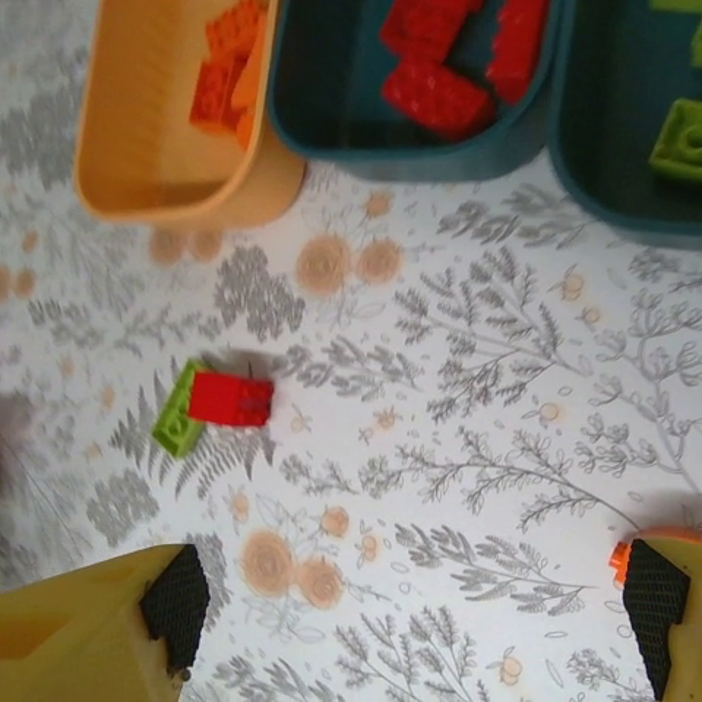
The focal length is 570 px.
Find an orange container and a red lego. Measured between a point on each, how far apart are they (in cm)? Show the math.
Orange container: at (146, 167), depth ≈ 43.3 cm
Red lego: at (227, 401), depth ≈ 35.3 cm
Offset across the image ≈ 19.3 cm
Depth offset = 43.3 - 35.3 = 8.0 cm
Straight-line distance = sqrt(offset across the image^2 + depth offset^2) = sqrt(19.3^2 + 8.0^2) = 20.9 cm
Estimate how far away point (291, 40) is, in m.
0.327
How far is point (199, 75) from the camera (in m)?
0.406
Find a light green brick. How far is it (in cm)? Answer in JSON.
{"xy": [699, 138], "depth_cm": 26.8}
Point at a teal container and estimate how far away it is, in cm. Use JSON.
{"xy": [332, 65], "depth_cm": 35.5}
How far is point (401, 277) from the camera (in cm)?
34.8
